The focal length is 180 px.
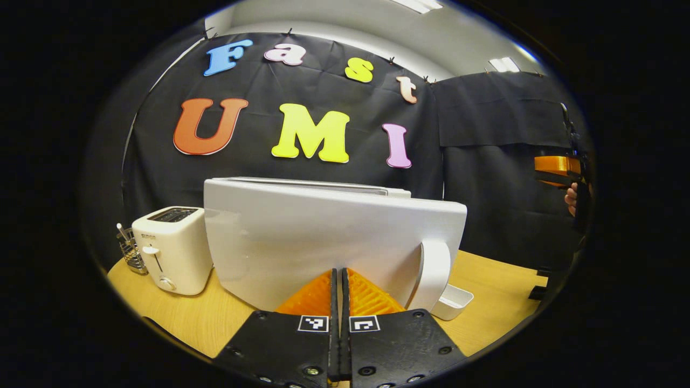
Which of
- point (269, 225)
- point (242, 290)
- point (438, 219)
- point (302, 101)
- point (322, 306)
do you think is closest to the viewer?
point (322, 306)

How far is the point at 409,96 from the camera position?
0.914m

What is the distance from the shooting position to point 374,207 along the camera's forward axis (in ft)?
0.450

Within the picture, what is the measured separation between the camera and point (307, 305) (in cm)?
8.6

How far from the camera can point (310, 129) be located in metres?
0.689

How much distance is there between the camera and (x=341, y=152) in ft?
2.455

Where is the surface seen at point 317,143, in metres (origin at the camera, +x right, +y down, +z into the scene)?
(-0.109, -0.262, 0.703)

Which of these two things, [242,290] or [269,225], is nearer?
[269,225]

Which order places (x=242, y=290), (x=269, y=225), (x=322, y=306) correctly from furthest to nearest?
1. (x=242, y=290)
2. (x=269, y=225)
3. (x=322, y=306)

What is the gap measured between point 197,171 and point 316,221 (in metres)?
0.637

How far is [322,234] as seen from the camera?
147 mm

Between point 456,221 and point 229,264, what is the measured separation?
272 millimetres

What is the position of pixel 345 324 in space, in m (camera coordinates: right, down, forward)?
(0.001, 0.072, 0.063)

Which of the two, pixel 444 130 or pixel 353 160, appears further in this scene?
pixel 444 130

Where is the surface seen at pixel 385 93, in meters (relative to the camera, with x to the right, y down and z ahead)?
(0.254, -0.709, 0.847)

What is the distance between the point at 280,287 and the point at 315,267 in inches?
2.54

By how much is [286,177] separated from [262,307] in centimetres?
54.9

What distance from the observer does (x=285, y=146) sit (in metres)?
0.642

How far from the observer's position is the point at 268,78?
0.562 metres

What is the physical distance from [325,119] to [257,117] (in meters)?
0.310

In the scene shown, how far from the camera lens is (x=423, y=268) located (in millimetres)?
111

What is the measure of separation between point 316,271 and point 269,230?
6.4 centimetres
